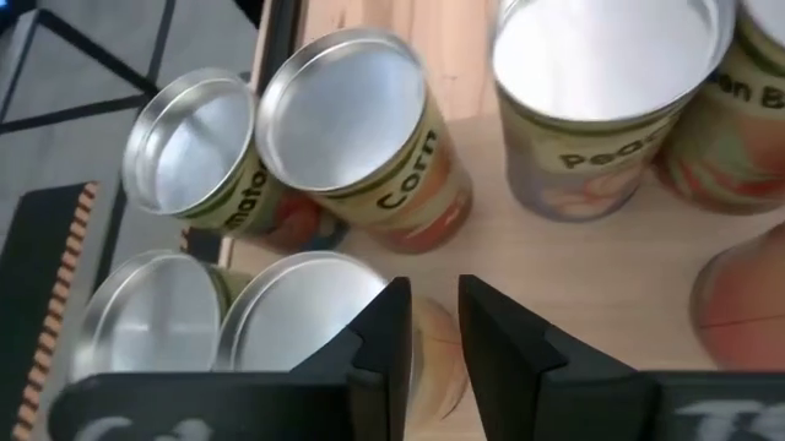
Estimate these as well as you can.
Q1. What is the forward (approach-axis) distance from the jaw tips to the tomato can at <198, 179>?
A1. 5.7 centimeters

Q2. Please say if the tomato can at <198, 179> is on the left or right of the tool.
A2. left

